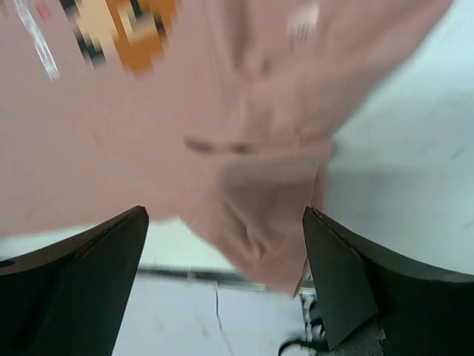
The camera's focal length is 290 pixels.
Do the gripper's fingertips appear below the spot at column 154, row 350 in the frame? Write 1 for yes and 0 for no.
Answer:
0
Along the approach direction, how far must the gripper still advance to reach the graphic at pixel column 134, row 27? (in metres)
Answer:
0.157 metres
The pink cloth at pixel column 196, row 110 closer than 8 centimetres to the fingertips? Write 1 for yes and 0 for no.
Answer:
0
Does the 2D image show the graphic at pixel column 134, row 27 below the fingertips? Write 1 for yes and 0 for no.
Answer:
0
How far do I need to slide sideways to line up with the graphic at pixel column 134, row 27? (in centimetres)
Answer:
left 7.7 centimetres
